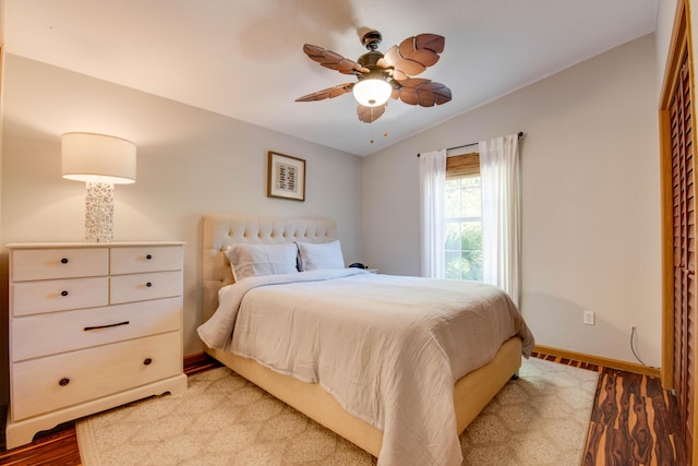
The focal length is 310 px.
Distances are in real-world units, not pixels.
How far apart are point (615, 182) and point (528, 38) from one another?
54.7 inches

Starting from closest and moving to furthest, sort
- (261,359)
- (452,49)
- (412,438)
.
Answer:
1. (412,438)
2. (261,359)
3. (452,49)

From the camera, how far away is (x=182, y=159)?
8.86 feet

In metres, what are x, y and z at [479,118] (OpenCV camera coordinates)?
(1.41, -1.24, 3.38)

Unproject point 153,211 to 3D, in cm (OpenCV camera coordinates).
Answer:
(-158, -18, 252)

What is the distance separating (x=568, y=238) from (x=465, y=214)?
993mm

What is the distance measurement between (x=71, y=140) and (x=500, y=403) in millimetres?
3152

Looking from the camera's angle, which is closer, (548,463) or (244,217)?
(548,463)

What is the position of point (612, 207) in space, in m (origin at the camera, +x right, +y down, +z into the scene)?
(2.22, -0.21, 2.63)

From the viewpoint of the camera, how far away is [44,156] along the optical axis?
2080 millimetres

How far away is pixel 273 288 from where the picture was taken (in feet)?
7.15

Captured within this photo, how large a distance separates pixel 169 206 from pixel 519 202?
3.22 meters

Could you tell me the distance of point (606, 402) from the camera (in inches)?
80.9

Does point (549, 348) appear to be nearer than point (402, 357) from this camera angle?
No

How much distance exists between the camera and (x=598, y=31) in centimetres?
241

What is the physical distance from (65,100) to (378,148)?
3.19 metres

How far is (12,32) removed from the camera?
6.00 ft

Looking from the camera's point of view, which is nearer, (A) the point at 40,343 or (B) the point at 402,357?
(B) the point at 402,357

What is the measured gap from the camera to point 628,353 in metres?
2.53

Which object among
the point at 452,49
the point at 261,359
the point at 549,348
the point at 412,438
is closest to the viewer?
the point at 412,438

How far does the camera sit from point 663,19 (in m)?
1.97

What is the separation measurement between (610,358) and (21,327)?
13.3ft

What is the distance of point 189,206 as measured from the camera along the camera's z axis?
8.96ft
